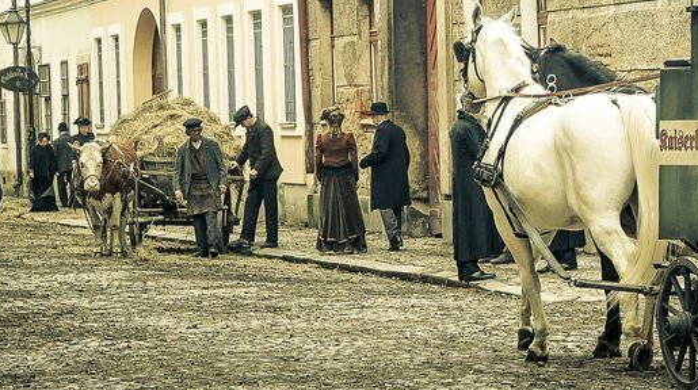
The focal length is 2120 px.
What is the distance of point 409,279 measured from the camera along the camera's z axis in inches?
843

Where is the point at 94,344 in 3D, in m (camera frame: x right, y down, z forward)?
(-1.82, 1.07, 15.16)

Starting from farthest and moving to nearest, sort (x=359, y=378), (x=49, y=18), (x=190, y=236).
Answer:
(x=49, y=18), (x=190, y=236), (x=359, y=378)

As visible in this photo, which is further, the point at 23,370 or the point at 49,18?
the point at 49,18

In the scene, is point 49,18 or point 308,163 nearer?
point 308,163

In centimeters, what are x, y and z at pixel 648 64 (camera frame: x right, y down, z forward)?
(303, -132, 2159)

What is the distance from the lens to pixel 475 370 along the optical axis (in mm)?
12867

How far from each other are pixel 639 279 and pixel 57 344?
4.84 m

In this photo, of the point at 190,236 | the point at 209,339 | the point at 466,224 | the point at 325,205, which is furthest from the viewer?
the point at 190,236

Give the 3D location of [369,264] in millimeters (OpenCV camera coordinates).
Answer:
(219, 751, 22858)

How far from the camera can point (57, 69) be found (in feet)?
168

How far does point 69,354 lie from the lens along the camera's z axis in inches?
574

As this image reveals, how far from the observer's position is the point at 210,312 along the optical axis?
17690 millimetres

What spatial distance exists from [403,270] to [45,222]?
17.0 m

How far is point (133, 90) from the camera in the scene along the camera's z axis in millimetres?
44031

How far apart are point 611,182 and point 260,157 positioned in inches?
585

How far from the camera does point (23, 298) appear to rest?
64.7 ft

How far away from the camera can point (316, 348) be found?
1448 centimetres

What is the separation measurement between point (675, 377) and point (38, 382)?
3.91 metres

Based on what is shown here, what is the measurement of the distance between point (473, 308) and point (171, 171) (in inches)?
427

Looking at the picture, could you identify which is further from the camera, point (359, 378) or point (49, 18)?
point (49, 18)

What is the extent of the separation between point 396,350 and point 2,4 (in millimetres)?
44005

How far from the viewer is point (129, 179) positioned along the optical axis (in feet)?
88.7
